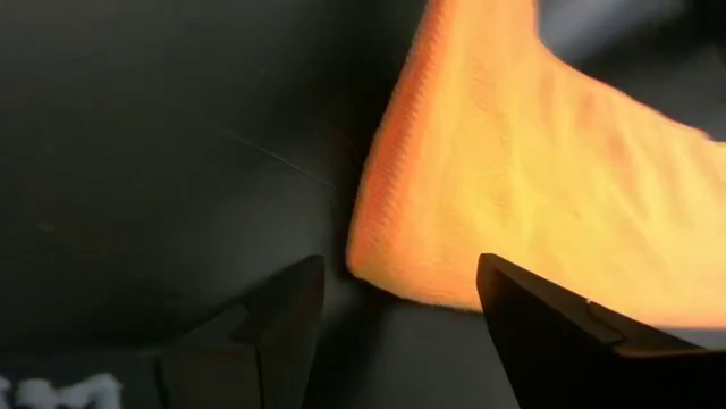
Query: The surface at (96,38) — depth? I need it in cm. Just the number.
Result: 10.5
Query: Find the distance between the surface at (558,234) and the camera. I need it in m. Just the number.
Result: 0.176
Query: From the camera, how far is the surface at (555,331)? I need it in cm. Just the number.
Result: 6.9
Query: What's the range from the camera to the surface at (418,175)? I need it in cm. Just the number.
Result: 13.7
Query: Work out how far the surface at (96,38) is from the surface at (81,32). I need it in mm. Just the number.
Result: 4
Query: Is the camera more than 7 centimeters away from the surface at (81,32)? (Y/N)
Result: Y
